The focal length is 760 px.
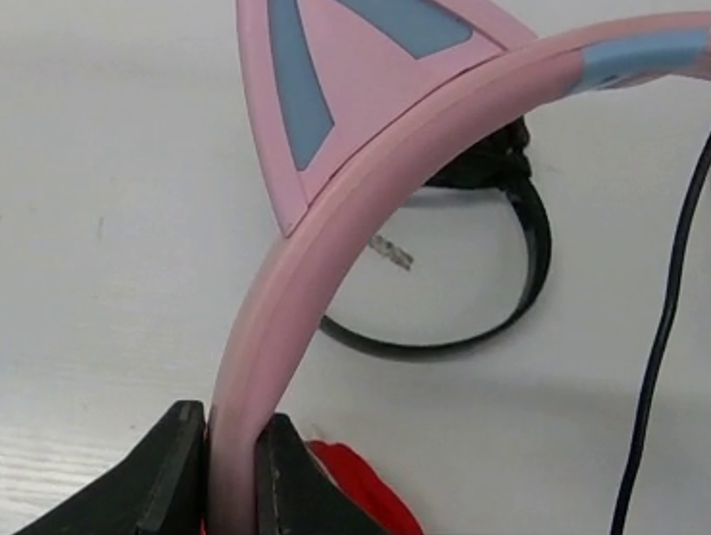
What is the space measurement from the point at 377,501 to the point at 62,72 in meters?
0.336

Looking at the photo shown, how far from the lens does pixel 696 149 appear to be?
0.498 metres

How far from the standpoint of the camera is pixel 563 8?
20.74 inches

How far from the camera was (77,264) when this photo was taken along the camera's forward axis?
435 mm

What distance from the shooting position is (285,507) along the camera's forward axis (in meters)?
0.091

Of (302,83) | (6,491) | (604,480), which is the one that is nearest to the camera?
(302,83)

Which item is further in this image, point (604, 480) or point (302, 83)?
point (604, 480)

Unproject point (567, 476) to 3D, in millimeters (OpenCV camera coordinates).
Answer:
(115, 114, 420)

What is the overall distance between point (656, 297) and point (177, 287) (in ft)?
0.913

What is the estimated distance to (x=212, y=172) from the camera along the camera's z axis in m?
0.464

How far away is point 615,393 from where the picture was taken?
0.438 meters

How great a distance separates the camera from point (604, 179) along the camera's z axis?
19.10 inches

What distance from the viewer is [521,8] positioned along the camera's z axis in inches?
20.64

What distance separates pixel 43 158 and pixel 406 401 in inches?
10.47

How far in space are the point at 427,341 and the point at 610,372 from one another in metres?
0.104

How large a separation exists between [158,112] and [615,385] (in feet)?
1.043

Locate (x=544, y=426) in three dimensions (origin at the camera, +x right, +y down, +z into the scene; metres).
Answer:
(0.104, 0.089, 0.428)

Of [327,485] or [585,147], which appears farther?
[585,147]

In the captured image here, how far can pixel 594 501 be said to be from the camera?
41.6 centimetres

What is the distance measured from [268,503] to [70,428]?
0.346m

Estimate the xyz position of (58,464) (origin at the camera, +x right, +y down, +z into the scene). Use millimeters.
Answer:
(-164, 109, 393)

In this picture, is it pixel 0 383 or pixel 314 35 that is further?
pixel 0 383

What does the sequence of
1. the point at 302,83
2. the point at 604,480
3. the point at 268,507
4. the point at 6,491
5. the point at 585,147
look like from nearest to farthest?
the point at 268,507, the point at 302,83, the point at 6,491, the point at 604,480, the point at 585,147
